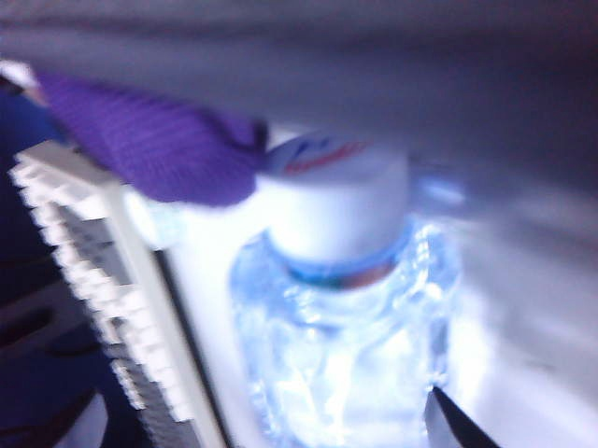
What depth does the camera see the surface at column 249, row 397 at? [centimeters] 32.3 cm.
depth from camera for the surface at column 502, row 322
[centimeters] 10.8 cm.
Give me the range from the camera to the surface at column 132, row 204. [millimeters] 267 mm.
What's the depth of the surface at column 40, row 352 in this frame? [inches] 19.8 in.
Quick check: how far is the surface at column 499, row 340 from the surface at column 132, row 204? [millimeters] 227 mm.
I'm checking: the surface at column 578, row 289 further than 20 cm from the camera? No.
